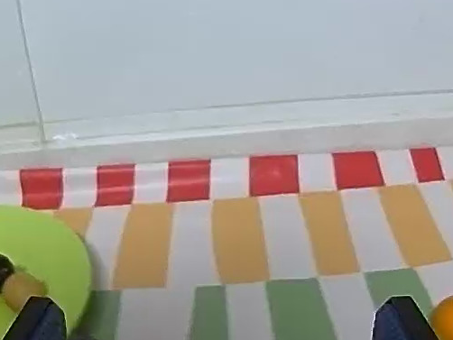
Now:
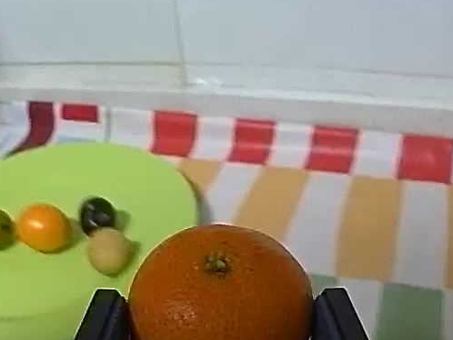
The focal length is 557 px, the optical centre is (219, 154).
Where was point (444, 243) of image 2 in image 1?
[307, 240]
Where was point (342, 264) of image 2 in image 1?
[224, 273]
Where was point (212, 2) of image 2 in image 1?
[65, 62]
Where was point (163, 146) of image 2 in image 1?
[33, 201]
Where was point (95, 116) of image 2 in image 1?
out of view
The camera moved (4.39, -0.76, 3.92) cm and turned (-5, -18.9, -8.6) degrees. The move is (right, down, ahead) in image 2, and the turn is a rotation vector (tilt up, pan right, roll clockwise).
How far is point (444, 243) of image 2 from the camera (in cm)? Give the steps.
Same point in image 1: (307, 240)
Lens distortion: too large to triangulate
Depth by eye ≈ 33.5 cm
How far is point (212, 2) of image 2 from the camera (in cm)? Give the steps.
Same point in image 1: (65, 62)
Lens distortion: too large to triangulate
Depth by eye ≈ 42.9 cm
